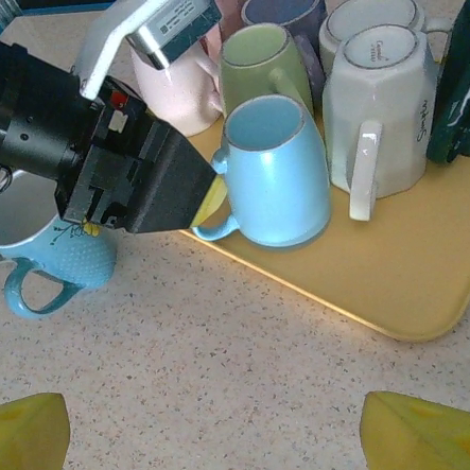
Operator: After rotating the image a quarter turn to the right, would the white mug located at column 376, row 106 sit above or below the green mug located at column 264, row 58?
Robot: below
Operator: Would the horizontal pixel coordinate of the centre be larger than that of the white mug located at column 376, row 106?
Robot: no
